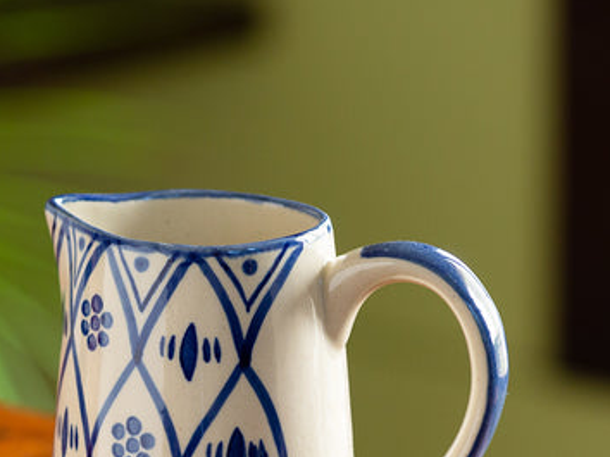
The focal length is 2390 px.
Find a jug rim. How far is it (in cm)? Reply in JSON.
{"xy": [174, 247], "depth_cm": 78.8}
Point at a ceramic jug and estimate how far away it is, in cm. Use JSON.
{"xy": [224, 435], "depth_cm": 79.3}
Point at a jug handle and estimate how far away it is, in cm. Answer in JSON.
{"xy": [479, 404], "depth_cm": 78.6}
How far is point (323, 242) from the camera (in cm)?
80.2
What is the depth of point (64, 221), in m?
0.815
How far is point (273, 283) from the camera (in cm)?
79.2
